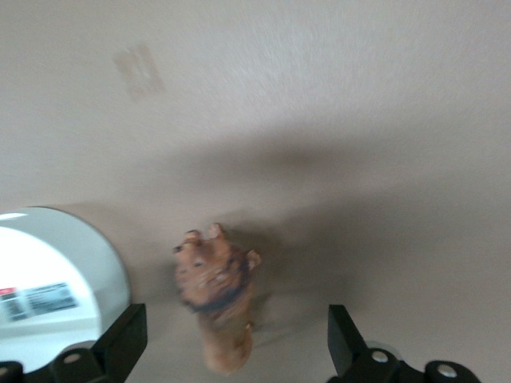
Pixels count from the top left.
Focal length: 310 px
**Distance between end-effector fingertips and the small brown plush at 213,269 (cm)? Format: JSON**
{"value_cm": 4.4}

